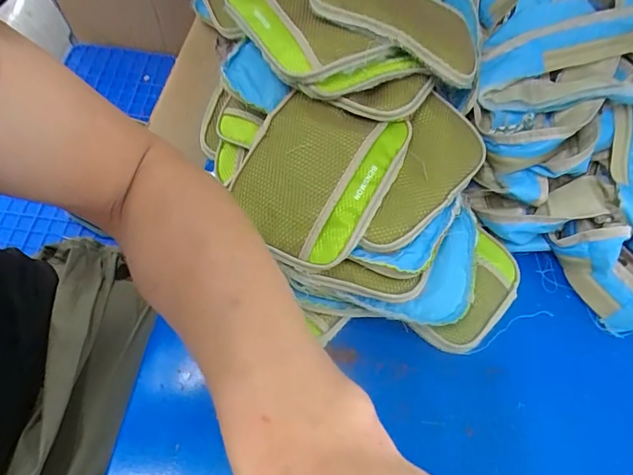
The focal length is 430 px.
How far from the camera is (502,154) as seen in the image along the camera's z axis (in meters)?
0.47

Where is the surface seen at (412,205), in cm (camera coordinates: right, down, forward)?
(8.9, -3.0, 40.4)

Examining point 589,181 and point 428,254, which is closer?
point 428,254

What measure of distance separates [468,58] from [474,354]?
1.277ft

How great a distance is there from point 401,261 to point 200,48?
0.46 m

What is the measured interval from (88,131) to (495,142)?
0.39 m

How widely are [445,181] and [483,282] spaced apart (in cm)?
11.5

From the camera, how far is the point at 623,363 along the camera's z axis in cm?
43.9

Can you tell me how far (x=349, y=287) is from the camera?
1.309 ft

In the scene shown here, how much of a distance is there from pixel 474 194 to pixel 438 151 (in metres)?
0.09

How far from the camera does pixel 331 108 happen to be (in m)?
0.43

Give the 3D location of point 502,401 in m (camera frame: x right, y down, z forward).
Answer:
(0.180, 0.160, 0.422)

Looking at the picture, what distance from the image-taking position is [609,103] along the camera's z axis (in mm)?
479

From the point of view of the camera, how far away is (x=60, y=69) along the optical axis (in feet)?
0.84

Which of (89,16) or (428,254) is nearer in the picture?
(428,254)

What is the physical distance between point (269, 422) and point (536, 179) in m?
0.42

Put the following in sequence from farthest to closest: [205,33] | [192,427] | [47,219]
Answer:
[47,219]
[205,33]
[192,427]

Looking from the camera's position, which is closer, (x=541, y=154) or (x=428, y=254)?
(x=428, y=254)

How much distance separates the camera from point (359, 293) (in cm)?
40.2

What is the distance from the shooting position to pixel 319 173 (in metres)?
0.40

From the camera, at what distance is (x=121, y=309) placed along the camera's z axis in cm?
51.6

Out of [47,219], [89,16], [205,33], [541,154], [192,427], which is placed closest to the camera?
[192,427]

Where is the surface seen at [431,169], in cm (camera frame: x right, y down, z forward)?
(11.0, -6.5, 41.8)
